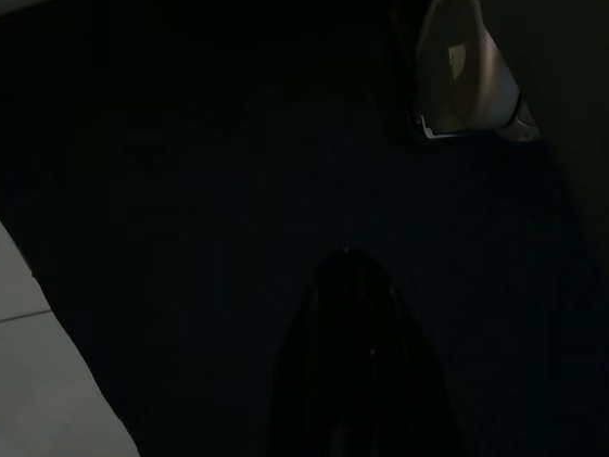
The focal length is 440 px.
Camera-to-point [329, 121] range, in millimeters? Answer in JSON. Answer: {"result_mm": 535}
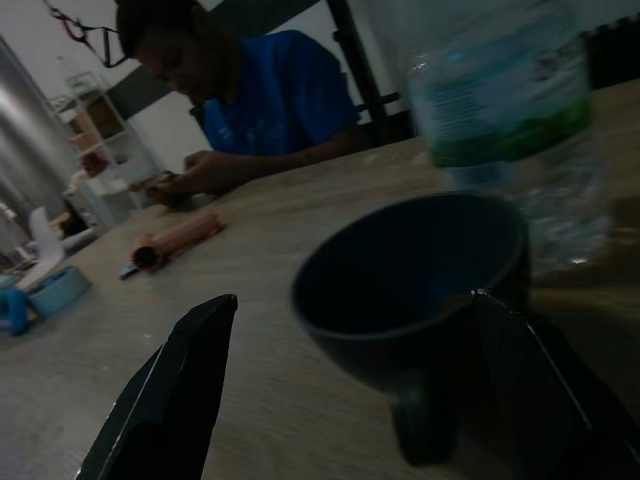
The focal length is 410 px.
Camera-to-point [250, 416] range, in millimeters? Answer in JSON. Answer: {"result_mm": 225}
